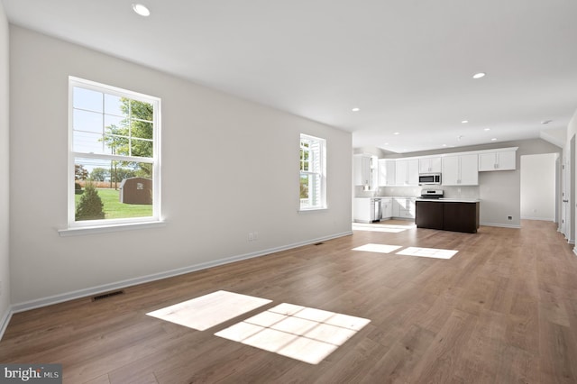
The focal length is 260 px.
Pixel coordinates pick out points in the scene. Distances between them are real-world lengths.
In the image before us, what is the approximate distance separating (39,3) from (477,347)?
4454 mm

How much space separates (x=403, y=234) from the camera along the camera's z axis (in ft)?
22.4

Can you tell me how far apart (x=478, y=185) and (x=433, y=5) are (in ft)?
27.3

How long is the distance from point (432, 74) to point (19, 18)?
456 centimetres

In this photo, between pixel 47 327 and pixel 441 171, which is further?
pixel 441 171

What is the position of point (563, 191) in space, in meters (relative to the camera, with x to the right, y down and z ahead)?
(7.42, -0.01, 7.04)

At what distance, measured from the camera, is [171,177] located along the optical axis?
3.54 meters

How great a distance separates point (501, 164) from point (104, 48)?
9.98 m

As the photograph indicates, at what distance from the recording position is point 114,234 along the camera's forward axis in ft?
10.0

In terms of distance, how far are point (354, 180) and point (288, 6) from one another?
7704 millimetres

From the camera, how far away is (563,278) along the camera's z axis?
3.41 m

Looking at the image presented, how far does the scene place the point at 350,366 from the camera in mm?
1705

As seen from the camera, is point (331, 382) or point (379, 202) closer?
point (331, 382)

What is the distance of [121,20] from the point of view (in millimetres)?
2418

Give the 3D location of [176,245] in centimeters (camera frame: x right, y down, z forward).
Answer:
(-154, 74, 358)

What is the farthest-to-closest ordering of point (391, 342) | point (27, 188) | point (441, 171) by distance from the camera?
point (441, 171) → point (27, 188) → point (391, 342)

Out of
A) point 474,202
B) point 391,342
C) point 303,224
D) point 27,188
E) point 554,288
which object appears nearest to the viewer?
point 391,342

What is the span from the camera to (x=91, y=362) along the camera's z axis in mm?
1744

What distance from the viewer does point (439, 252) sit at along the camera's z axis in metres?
4.86

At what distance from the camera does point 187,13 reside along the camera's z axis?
234cm

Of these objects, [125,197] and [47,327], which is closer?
[47,327]

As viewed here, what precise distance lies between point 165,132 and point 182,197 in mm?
903

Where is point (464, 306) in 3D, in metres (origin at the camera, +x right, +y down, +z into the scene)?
(1.76, 1.14, 2.59)
